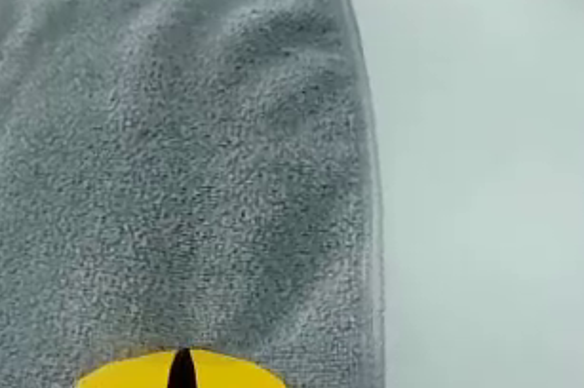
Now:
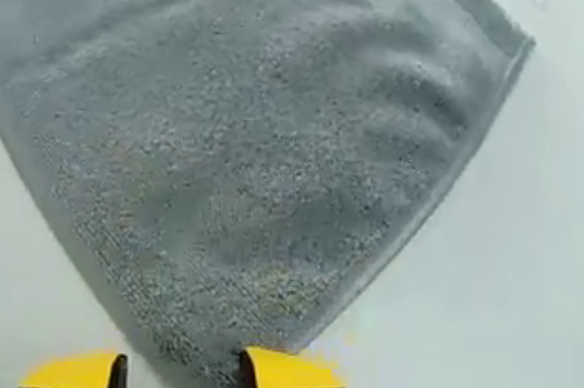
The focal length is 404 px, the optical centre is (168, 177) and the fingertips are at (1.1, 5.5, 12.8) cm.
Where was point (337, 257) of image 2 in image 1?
[338, 251]
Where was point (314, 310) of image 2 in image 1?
[360, 308]
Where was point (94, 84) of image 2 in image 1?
out of view
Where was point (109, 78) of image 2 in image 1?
out of view
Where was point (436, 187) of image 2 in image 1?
[361, 105]
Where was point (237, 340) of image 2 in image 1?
out of view
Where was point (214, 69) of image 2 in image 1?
[82, 180]
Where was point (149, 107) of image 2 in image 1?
[58, 270]
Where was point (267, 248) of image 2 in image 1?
[275, 304]
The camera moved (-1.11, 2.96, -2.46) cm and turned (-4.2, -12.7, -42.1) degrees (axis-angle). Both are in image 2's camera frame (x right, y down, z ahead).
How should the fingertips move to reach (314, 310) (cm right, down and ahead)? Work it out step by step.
In image 1: (360, 308)
Lens distortion: too large to triangulate
Depth by eye ≈ 13.4 cm
Right of the camera ≈ 5.3 cm
Down from the camera ≈ 4.9 cm
Offset = (right, down, depth) − fingertips = (5.3, 4.9, 13.4) − (1.1, 5.5, 12.8) = (4.2, -0.6, 0.6) cm
Between the fingers? maybe
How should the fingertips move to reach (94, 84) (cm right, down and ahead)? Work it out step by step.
In image 1: out of view, so can't triangulate
Depth by eye ≈ 17.7 cm
Right of the camera ≈ -3.4 cm
Down from the camera ≈ -4.2 cm
Offset = (right, down, depth) − fingertips = (-3.4, -4.2, 17.7) − (1.1, 5.5, 12.8) = (-4.5, -9.7, 4.9) cm
Between the fingers? no
